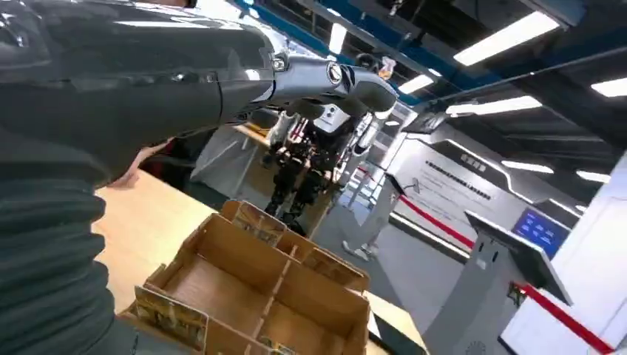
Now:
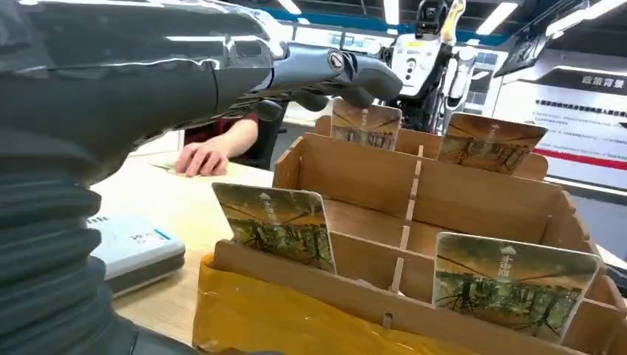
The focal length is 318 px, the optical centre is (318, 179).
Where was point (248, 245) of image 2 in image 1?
[147, 321]
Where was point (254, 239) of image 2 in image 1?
[153, 317]
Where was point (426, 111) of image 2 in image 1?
[336, 149]
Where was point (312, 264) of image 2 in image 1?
[190, 342]
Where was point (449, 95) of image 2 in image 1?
[358, 143]
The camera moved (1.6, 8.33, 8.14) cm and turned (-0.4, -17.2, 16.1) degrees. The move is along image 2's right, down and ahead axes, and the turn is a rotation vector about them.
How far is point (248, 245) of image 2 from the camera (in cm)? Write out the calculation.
In image 1: (147, 321)
Lens distortion: small
Without the rotation = (147, 321) rotated by (0.4, 17.2, -16.1) degrees = (295, 332)
Disparity in y = 332 − 245 = 87 px
Pixels from centre = 332 − 179 = 153 px
Depth = (focal length × move down − pixels from centre × move ahead) ÷ disparity = (318 × 8.33 − 153 × 8.14) ÷ 87 = (2648.94 − 1245.42) ÷ 87 = 1403.52 ÷ 87 = 16.1 cm
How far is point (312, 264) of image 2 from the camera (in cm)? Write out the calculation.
In image 1: (190, 342)
Lens distortion: small
Without the rotation = (190, 342) rotated by (0.4, 17.2, -16.1) degrees = (337, 346)
Disparity in y = 346 − 264 = 82 px
Pixels from centre = 346 − 179 = 167 px
Depth = (focal length × move down − pixels from centre × move ahead) ÷ disparity = (318 × 8.33 − 167 × 8.14) ÷ 82 = (2648.94 − 1359.38) ÷ 82 = 1289.56 ÷ 82 = 15.7 cm
